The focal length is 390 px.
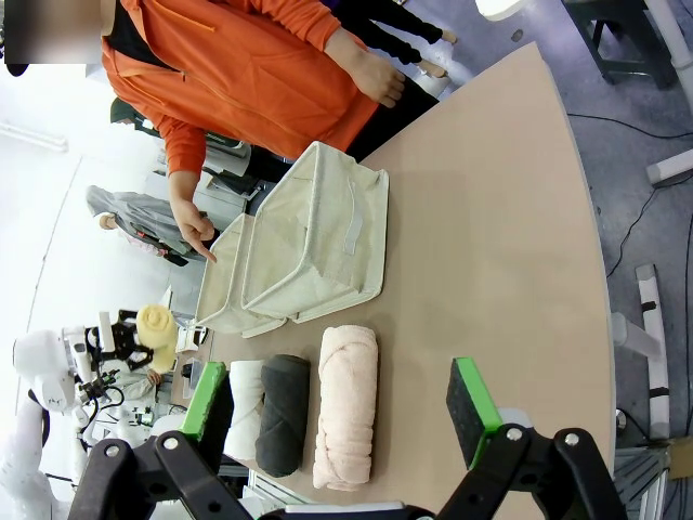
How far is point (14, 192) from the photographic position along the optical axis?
13.342 ft

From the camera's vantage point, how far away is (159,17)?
1.756 ft

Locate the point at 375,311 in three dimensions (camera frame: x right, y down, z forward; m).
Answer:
(0.039, 0.062, 0.563)

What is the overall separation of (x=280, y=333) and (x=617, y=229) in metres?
1.024

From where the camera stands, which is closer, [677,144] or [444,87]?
[677,144]

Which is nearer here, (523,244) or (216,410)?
(216,410)

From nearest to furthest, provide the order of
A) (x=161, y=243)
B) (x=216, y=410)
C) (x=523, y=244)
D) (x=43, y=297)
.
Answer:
(x=216, y=410) → (x=523, y=244) → (x=161, y=243) → (x=43, y=297)

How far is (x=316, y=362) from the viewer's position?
659mm

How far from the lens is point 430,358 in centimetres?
44.9

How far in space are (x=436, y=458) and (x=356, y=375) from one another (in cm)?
14.5

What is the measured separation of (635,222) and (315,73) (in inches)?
39.19

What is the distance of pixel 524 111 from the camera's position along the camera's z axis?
1.353 ft

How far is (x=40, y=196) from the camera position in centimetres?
438.7

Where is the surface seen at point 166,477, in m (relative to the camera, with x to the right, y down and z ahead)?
(-0.048, 0.055, 0.086)

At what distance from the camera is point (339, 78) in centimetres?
70.8

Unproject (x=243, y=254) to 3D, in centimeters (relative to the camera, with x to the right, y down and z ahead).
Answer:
(-20.9, -2.9, 76.8)

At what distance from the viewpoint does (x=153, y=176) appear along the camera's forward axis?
5.329 metres

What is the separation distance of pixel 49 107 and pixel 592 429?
6.236 m

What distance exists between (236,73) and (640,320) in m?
1.175

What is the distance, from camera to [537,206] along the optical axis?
372mm

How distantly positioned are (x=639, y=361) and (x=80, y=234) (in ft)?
20.002

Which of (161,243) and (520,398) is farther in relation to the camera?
(161,243)

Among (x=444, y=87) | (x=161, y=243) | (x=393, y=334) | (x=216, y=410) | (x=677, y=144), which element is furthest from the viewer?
(x=161, y=243)
